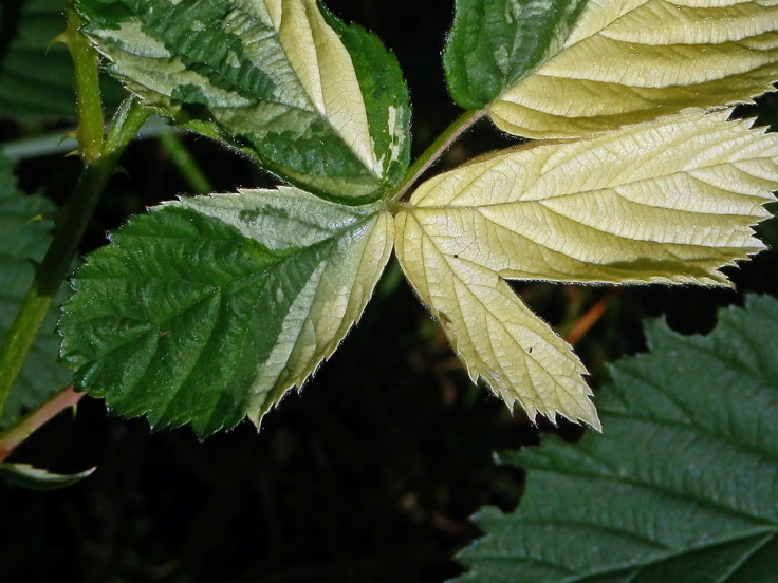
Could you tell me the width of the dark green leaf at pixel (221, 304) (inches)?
1.3 in.
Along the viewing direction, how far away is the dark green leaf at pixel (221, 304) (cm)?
26.5 cm.
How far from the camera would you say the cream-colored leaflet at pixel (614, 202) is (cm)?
26.9 cm.
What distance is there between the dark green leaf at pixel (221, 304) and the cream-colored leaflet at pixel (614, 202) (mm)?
60 mm.
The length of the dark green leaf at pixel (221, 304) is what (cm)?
5.0 cm.
